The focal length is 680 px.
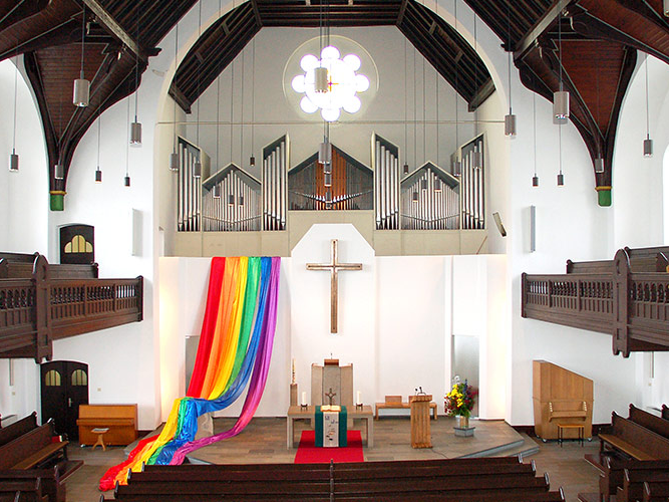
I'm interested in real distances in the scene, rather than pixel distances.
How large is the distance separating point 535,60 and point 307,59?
6.22m

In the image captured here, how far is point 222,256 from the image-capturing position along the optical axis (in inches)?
622

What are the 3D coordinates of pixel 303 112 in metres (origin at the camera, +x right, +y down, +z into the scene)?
(-0.79, -3.48, 17.26)

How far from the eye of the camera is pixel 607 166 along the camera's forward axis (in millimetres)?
13653

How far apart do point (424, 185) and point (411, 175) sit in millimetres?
743

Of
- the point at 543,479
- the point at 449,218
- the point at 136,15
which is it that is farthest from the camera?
the point at 449,218

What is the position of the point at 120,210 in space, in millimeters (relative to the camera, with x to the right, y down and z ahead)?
(-4294, -816, 13714)

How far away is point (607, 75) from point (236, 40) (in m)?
8.48

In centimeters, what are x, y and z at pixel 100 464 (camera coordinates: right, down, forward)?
(-410, 374, 1197)

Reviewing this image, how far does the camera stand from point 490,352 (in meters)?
14.1

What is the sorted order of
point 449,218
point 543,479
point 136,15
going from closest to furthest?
1. point 543,479
2. point 136,15
3. point 449,218

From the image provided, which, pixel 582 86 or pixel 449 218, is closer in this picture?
pixel 582 86

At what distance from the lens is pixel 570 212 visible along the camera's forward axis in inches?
549

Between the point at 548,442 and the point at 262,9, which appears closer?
the point at 548,442

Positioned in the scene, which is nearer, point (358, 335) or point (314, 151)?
point (358, 335)

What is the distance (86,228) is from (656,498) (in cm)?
1106

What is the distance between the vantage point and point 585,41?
40.2ft

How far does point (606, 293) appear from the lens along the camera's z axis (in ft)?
32.8

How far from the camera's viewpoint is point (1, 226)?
13013 mm

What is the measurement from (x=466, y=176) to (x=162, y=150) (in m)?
6.77

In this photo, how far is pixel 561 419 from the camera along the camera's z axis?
43.4 ft

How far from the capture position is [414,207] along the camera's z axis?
15.9 meters

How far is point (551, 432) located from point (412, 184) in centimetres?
620
